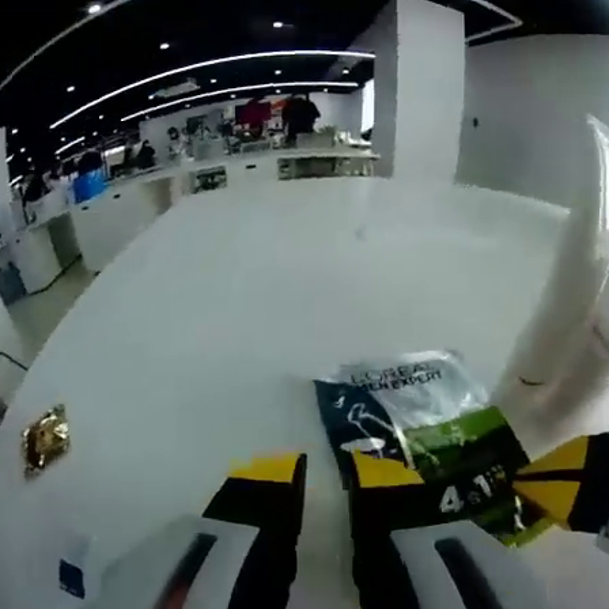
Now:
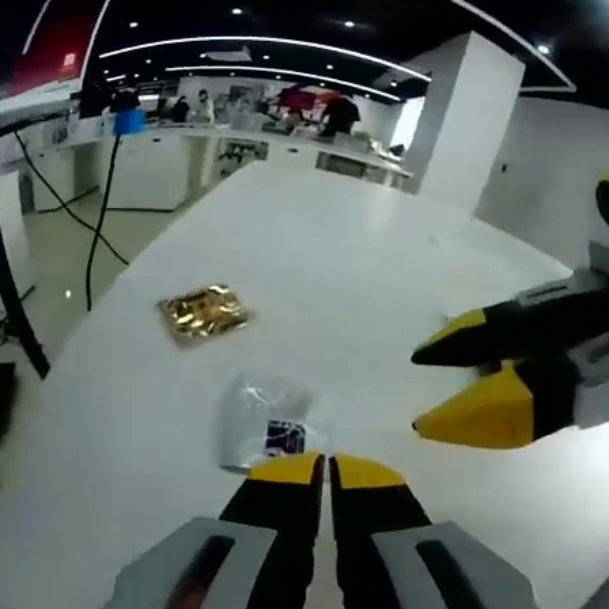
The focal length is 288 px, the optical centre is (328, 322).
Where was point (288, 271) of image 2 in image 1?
[121, 360]
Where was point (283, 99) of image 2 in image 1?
[239, 117]
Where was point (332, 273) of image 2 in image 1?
[167, 348]
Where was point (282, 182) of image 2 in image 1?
[193, 219]
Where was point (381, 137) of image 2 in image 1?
[349, 127]
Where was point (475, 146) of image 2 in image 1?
[437, 109]
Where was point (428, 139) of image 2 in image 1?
[389, 116]
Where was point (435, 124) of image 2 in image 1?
[391, 99]
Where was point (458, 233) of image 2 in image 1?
[411, 210]
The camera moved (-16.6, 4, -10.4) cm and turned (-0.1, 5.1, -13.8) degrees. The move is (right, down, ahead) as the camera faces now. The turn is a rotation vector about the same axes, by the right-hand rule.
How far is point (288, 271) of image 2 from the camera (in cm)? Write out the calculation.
Same point in image 1: (121, 360)
Lens distortion: too large to triangulate
Depth by eye ≈ 29.7 cm
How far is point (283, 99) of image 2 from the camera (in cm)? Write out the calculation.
Same point in image 1: (239, 117)
Lens distortion: too large to triangulate
Depth by eye ≈ 359.6 cm
